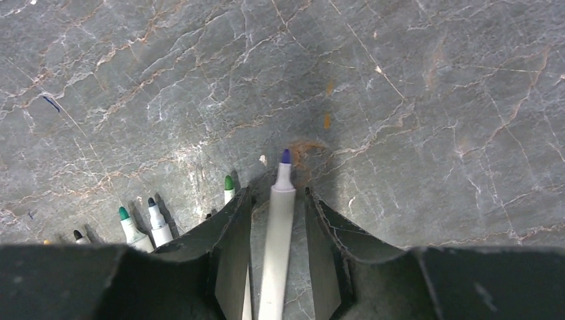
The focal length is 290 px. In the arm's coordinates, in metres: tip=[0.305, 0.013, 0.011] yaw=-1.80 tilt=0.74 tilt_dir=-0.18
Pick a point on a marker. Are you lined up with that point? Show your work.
Marker: at (283, 191)
Where the gripper would land if lowered vertically: (277, 193)
Error right in the picture ≈ 0.003 m
Error up in the picture ≈ 0.002 m
Picture right, in the arm's axes = (cos(yaw), sin(yaw)) = (cos(-1.80), sin(-1.80)) = (-0.227, -0.974)
Picture up, in the arm's axes = (-sin(yaw), cos(yaw)) = (0.974, -0.227)
Move = error right * picture right + error up * picture up = 0.003 * (-0.227, -0.974) + 0.002 * (0.974, -0.227) = (0.001, -0.003) m
Goal = tip + move = (0.305, 0.013) + (0.001, -0.003) = (0.306, 0.010) m
Distance to move = sqrt(0.001^2 + (-0.003)^2) = 0.003 m
Lined up (within 0.02 m)? 0.003 < 0.02, so yes
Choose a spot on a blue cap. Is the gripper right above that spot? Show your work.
Blue cap: at (285, 160)
Where the gripper would land if lowered vertically: (277, 193)
Error right in the picture ≈ 0.003 m
Error up in the picture ≈ 0.017 m
Picture right, in the arm's axes = (cos(yaw), sin(yaw)) = (cos(-1.80), sin(-1.80)) = (-0.227, -0.974)
Picture up, in the arm's axes = (-sin(yaw), cos(yaw)) = (0.974, -0.227)
Move = error right * picture right + error up * picture up = 0.003 * (-0.227, -0.974) + 0.017 * (0.974, -0.227) = (0.016, -0.007) m
Goal = tip + move = (0.305, 0.013) + (0.016, -0.007) = (0.321, 0.006) m
Distance to move = sqrt(0.016^2 + (-0.007)^2) = 0.017 m
Lined up (within 0.02 m)? 0.017 < 0.02, so yes
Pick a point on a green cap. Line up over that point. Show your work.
Green cap: at (124, 216)
Where the gripper would land if lowered vertically: (277, 193)
Error right in the picture ≈ -0.085 m
Error up in the picture ≈ -0.015 m
Picture right, in the arm's axes = (cos(yaw), sin(yaw)) = (cos(-1.80), sin(-1.80)) = (-0.227, -0.974)
Picture up, in the arm's axes = (-sin(yaw), cos(yaw)) = (0.974, -0.227)
Move = error right * picture right + error up * picture up = -0.085 * (-0.227, -0.974) + (-0.015) * (0.974, -0.227) = (0.005, 0.086) m
Goal = tip + move = (0.305, 0.013) + (0.005, 0.086) = (0.310, 0.099) m
Distance to move = sqrt(0.005^2 + 0.086^2) = 0.086 m
Lined up already (within 0.02 m)? 0.086 >= 0.02, so no
